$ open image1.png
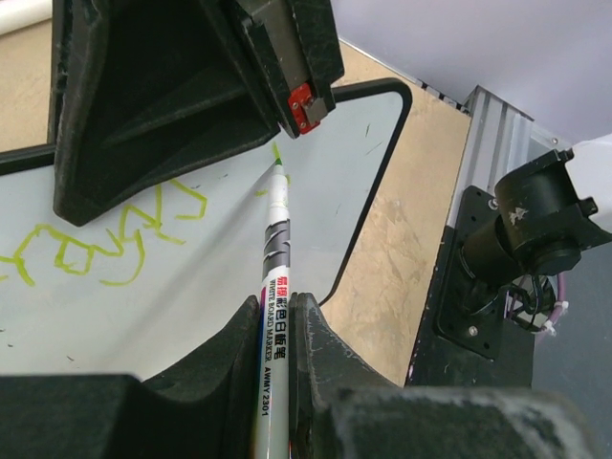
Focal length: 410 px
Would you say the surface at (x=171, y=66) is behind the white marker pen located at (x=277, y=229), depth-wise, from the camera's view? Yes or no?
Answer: no
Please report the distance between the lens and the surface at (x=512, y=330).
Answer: 0.420 m
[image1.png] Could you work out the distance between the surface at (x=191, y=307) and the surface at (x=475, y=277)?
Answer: 0.306 m
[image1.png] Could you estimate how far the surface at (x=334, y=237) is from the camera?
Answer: 0.266 m
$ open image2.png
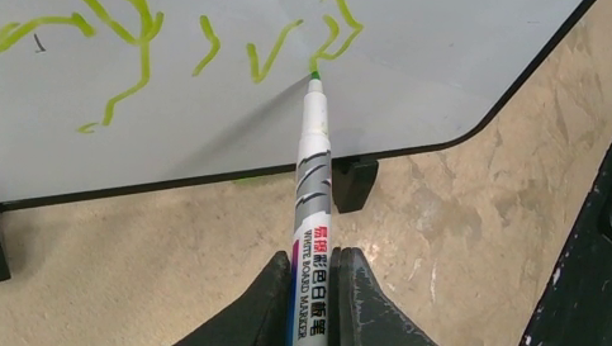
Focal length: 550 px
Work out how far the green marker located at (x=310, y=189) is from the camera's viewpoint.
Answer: 0.148 m
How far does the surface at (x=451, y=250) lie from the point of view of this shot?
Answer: 0.287 m
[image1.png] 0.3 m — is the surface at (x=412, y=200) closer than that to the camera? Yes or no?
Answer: no
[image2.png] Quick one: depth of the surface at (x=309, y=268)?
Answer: 0.122 m
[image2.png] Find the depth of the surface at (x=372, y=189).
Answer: 0.280 m
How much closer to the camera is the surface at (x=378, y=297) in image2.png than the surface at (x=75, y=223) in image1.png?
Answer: 0.039 m
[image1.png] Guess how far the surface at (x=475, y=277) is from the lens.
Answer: 0.424 m
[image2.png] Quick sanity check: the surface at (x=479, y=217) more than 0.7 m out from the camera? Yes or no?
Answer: no
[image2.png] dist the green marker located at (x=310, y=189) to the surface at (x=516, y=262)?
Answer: 0.197 m
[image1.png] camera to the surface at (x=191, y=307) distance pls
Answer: 0.235 m
